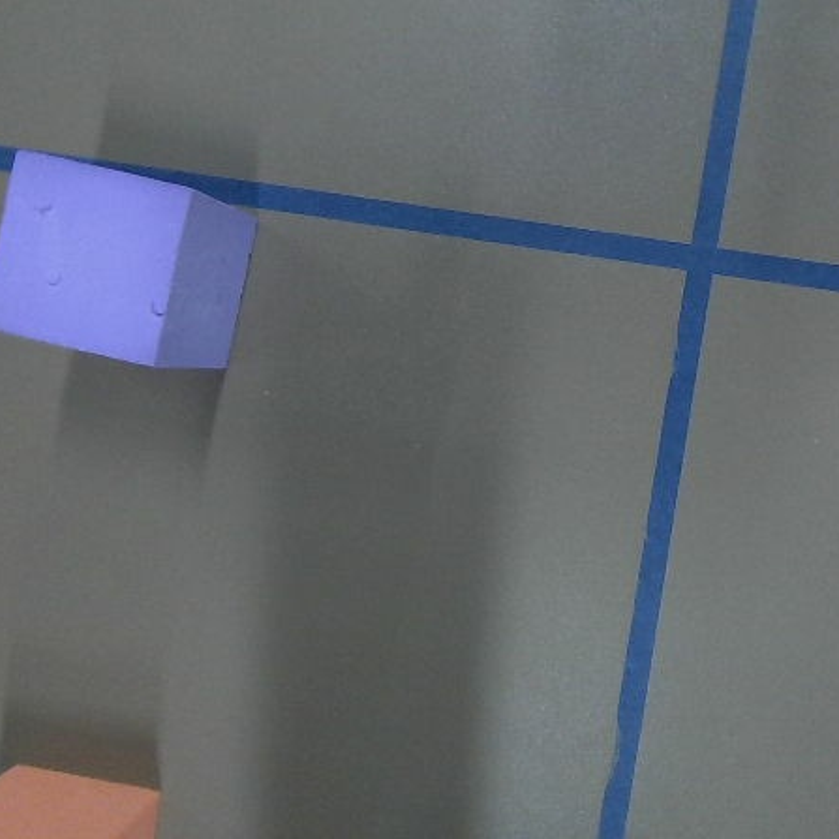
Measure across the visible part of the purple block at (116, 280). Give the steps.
Physical span: about 5.9 cm
Edge pixels: (100, 353), (140, 177)
Apparent span = sqrt((140 - 100)^2 + (353 - 177)^2) = 180 px
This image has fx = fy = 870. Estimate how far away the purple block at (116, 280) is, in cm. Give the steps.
Distance from the camera = focal length * physical span / apparent span = 870 * 5.9 / 180 = 28.5 cm
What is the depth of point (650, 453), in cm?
33.6
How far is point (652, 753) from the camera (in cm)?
33.7
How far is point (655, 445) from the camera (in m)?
0.336
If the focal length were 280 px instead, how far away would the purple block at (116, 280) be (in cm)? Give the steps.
Distance from the camera = focal length * physical span / apparent span = 280 * 5.9 / 180 = 9.2 cm
